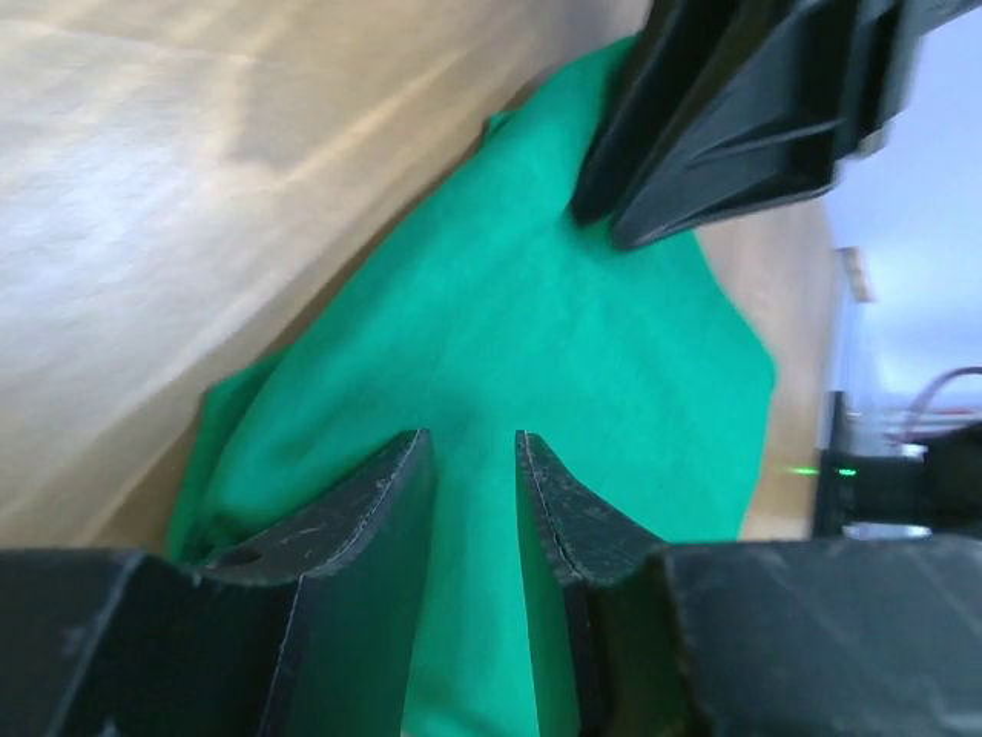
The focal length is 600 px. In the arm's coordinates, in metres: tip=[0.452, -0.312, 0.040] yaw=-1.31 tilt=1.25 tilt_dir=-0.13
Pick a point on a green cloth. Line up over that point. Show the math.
Green cloth: at (614, 353)
Where the gripper would land: (445, 444)
Gap right in the image ≈ 0.079 m
Gap up in the image ≈ 0.036 m
Image right, in the arm's axes = (cos(yaw), sin(yaw)) = (cos(-1.31), sin(-1.31)) = (0.258, -0.966)
Image up, in the arm's axes = (-sin(yaw), cos(yaw)) = (0.966, 0.258)
Move = gap right · image right + gap up · image up = 0.079 · (0.258, -0.966) + 0.036 · (0.966, 0.258) = (0.055, -0.067) m
Target = tip + move = (0.452, -0.312) + (0.055, -0.067) = (0.507, -0.379) m
Distance to move = √(0.055² + (-0.067)²) = 0.087 m
Lined up before moving (within 0.02 m)? 0.087 ≥ 0.02, so no
